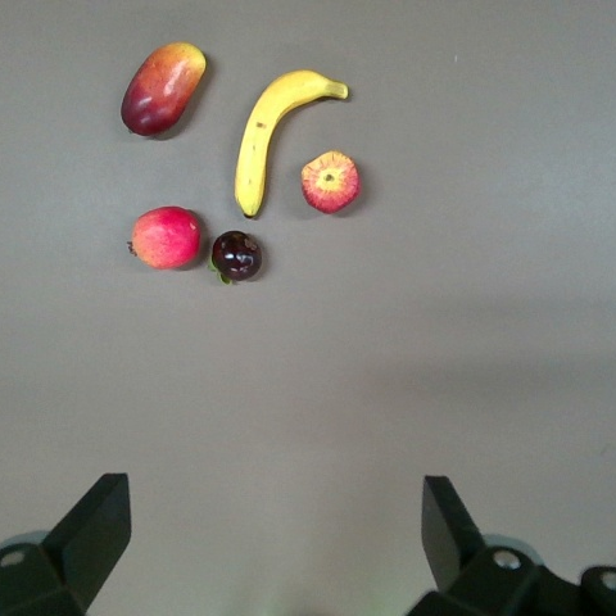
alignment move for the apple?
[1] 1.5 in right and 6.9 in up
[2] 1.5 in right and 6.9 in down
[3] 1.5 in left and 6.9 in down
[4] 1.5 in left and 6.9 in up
1
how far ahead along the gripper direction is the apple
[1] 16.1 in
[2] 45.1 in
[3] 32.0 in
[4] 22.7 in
1
